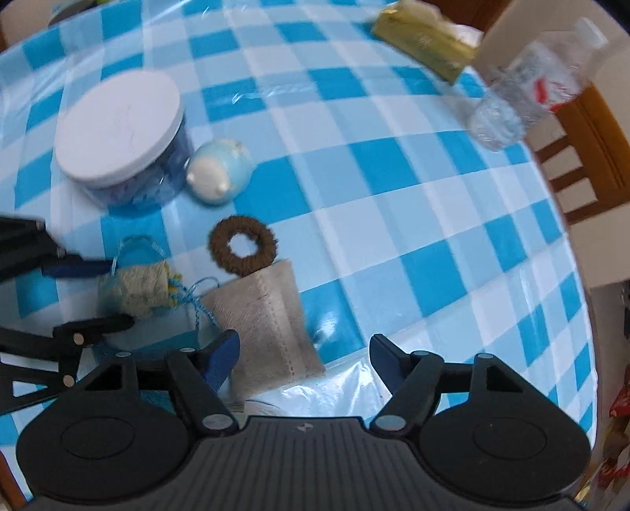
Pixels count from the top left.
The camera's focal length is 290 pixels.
sensor-to-point x=109, y=126 distance:
0.139m
proximity winner point x=477, y=138 vs point x=183, y=394:
Point x=183, y=394
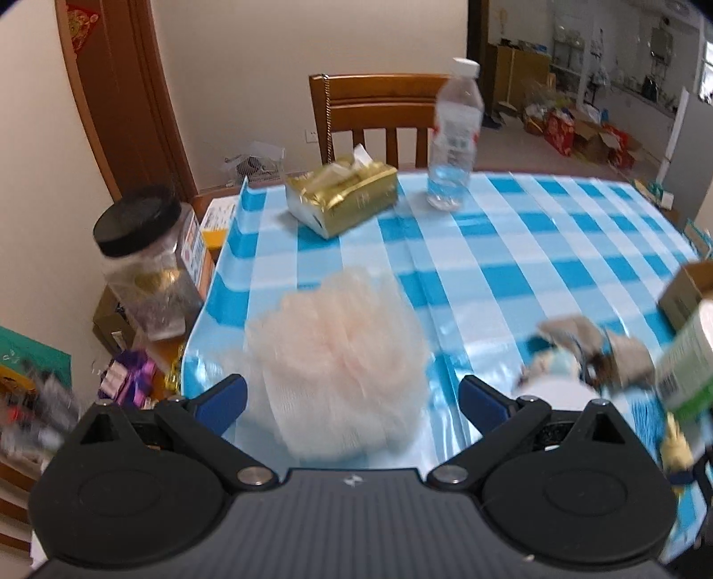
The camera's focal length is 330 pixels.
sensor-to-point x=239, y=52 distance:
1.360m
proximity winner point x=188, y=177 vs point x=356, y=341:
Point x=356, y=341
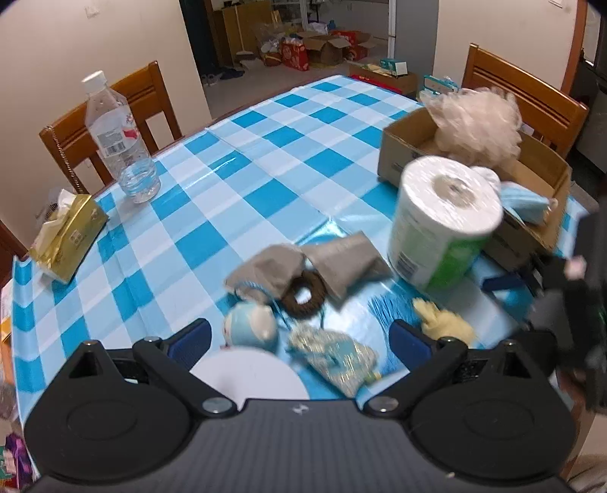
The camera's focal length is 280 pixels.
sensor-to-point x=181, y=270 distance:
0.312m
proximity winner point x=543, y=247 vs point x=114, y=77:
Point x=543, y=247
